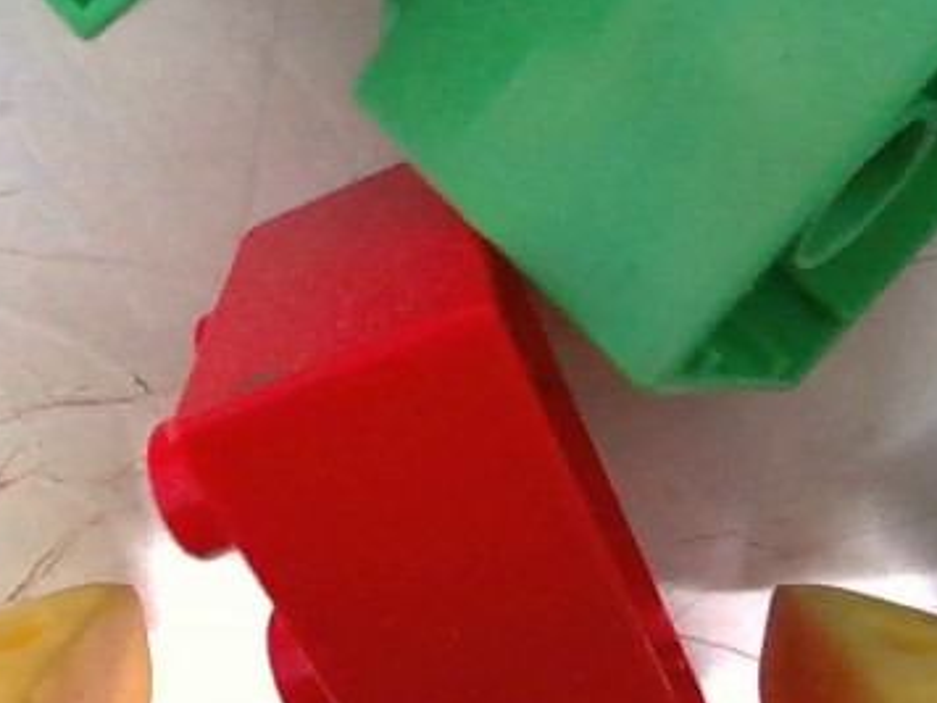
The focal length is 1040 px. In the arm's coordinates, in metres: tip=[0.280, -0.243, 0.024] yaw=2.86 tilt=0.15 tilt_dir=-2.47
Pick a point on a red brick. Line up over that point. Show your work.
Red brick: at (425, 525)
Going straight down, the gripper lands at: (457, 642)
Gap right in the picture ~ -0.003 m
Gap up in the picture ~ 0.029 m
Picture right, in the arm's axes = (cos(yaw), sin(yaw)) = (cos(2.86), sin(2.86)) = (-0.961, 0.278)
Picture up, in the arm's axes = (-sin(yaw), cos(yaw)) = (-0.278, -0.961)
Move = gap right * picture right + gap up * picture up = -0.003 * (-0.961, 0.278) + 0.029 * (-0.278, -0.961) = (-0.005, -0.029) m
New position = tip + move = (0.280, -0.243) + (-0.005, -0.029) = (0.275, -0.272) m
Length of the move = sqrt((-0.005)**2 + (-0.029)**2) = 0.029 m
Lined up already (within 0.02 m)? 0.029 >= 0.02, so no
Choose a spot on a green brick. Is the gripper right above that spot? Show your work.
Green brick: at (725, 117)
Going straight down, the gripper lands at: (457, 642)
Gap right in the picture ~ 0.012 m
Gap up in the picture ~ 0.052 m
Picture right, in the arm's axes = (cos(yaw), sin(yaw)) = (cos(2.86), sin(2.86)) = (-0.961, 0.278)
Picture up, in the arm's axes = (-sin(yaw), cos(yaw)) = (-0.278, -0.961)
Move = gap right * picture right + gap up * picture up = 0.012 * (-0.961, 0.278) + 0.052 * (-0.278, -0.961) = (-0.026, -0.047) m
New position = tip + move = (0.280, -0.243) + (-0.026, -0.047) = (0.254, -0.290) m
Length of the move = sqrt((-0.026)**2 + (-0.047)**2) = 0.054 m
Lined up (within 0.02 m)? 0.054 >= 0.02, so no
